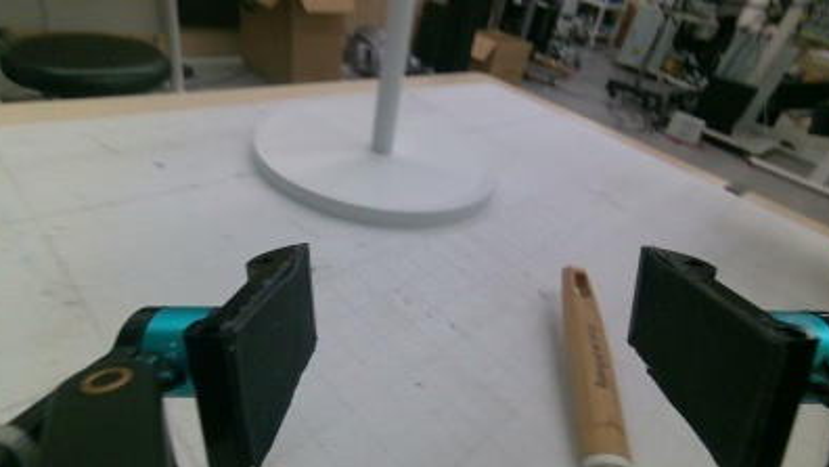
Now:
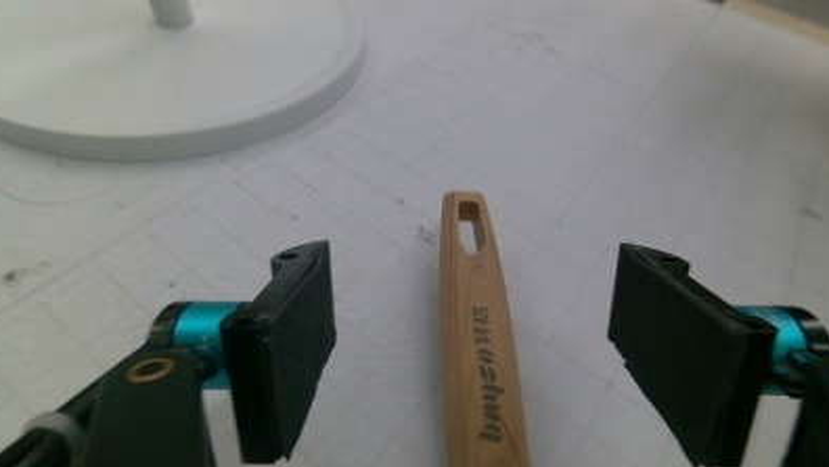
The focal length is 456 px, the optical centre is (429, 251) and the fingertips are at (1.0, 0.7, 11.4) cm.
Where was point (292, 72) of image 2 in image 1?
[455, 190]
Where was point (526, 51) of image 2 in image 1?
[600, 202]
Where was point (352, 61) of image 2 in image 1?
[490, 191]
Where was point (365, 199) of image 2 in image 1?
[504, 269]
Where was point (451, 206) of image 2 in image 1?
[568, 274]
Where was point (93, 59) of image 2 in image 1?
[337, 163]
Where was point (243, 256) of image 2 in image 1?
[435, 284]
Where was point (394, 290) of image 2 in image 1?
[527, 319]
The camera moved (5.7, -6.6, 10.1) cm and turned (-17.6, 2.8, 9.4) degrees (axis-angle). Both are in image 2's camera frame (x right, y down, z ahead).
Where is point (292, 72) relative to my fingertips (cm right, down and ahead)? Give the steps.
Same point in image 1: (455, 190)
Lens distortion: small
Without the rotation = (455, 190) rotated by (17.6, -2.8, -9.4) degrees = (410, 35)
Shift in x = 410 - 292 = 118 px
Pixels from centre = 410 - 429 = -19 px
Depth = (focal length · move right - pixels from centre · move ahead) / shift = (456 · 5.7 - (-19) · 10.1) / 118 = (2599.2 - (-191.9)) / 118 = 2791.1 / 118 = 23.7 cm
Right of the camera = (x - centre x) · depth / focal length = (292 - 429) · 23.7 / 456 = -7.1 cm
Down from the camera = (y - centre y) · depth / focal length = (72 - 251) · 23.7 / 456 = -9.3 cm
From the fingertips = (right, down, depth) - fingertips = (-7.1, -9.3, 23.7) - (1.0, 0.7, 11.4) = (-8.1, -10.0, 12.3) cm
Between the fingers? no
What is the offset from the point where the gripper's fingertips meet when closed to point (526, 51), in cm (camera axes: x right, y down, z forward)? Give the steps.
Same point in image 1: (600, 202)
Lens distortion: small
Without the rotation = (600, 202) rotated by (17.6, -2.8, -9.4) degrees = (567, 24)
Shift in x = 567 - 526 = 41 px
Pixels from centre = 567 - 429 = 138 px
Depth = (focal length · move right - pixels from centre · move ahead) / shift = (456 · 5.7 - 138 · 10.1) / 41 = (2599.2 - 1393.8) / 41 = 1205.4 / 41 = 29.4 cm
Right of the camera = (x - centre x) · depth / focal length = (526 - 429) · 29.4 / 456 = 6.3 cm
Down from the camera = (y - centre y) · depth / focal length = (51 - 251) · 29.4 / 456 = -12.9 cm
From the fingertips = (right, down, depth) - fingertips = (6.3, -12.9, 29.4) - (1.0, 0.7, 11.4) = (5.3, -13.6, 18.0) cm
Between the fingers? no
